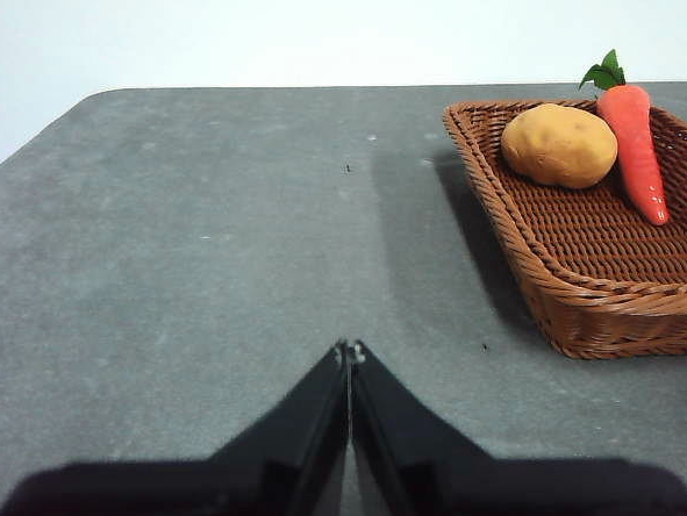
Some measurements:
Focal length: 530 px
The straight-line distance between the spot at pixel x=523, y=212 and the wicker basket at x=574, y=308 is 0.174 metres.
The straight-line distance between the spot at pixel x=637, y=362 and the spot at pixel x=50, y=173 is 0.502 metres.
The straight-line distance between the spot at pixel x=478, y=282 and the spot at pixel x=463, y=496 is 0.309 metres.
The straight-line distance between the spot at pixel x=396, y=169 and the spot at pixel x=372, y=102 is 0.204 metres.
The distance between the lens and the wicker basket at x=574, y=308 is 0.245 metres.
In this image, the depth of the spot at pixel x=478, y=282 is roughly 0.351 metres.
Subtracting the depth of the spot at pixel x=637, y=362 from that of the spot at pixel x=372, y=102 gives 0.381 metres.
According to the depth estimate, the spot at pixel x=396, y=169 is 0.503 metres from the camera.
